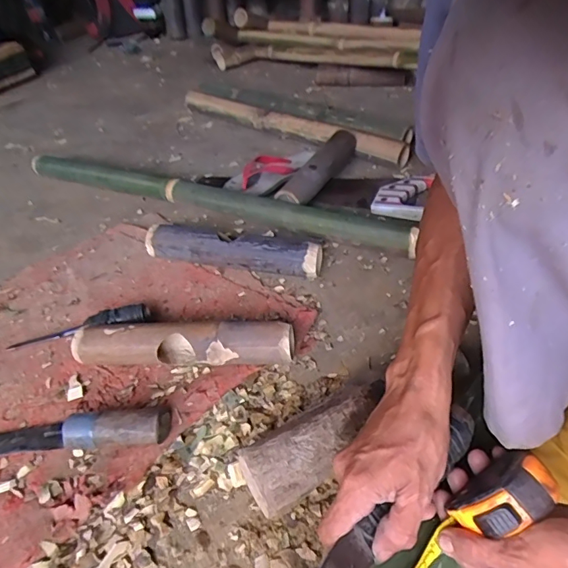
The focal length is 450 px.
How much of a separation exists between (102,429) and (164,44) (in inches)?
54.52

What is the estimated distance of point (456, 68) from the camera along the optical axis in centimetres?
17.1

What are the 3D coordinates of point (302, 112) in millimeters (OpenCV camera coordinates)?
(41, -376, 976)

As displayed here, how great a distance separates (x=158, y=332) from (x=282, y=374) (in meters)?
0.16

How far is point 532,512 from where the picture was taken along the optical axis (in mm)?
289

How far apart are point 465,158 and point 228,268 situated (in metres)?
0.53

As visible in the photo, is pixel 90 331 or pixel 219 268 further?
pixel 219 268

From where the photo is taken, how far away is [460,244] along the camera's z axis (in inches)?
13.87

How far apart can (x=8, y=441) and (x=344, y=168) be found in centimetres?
70.3

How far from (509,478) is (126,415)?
370 millimetres

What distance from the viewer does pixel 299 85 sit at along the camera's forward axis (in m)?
1.16

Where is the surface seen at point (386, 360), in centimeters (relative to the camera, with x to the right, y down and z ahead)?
(12.8, 9.6, 55.7)

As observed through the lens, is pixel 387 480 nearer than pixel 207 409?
Yes

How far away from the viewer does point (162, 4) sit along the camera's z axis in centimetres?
129.3

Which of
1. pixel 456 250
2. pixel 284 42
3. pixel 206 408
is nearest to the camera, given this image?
pixel 456 250

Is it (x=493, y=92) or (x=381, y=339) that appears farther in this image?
(x=381, y=339)

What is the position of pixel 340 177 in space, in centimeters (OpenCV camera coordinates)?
(11.0, -20.7, 86.8)

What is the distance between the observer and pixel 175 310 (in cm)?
64.3

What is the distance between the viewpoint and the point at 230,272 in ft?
2.26

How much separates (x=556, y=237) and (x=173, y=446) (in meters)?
0.43

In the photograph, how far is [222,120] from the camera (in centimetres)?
109.8

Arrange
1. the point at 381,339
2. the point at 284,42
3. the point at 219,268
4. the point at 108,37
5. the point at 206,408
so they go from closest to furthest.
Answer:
the point at 206,408
the point at 381,339
the point at 219,268
the point at 284,42
the point at 108,37

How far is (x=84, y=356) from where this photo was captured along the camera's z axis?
55.3 centimetres
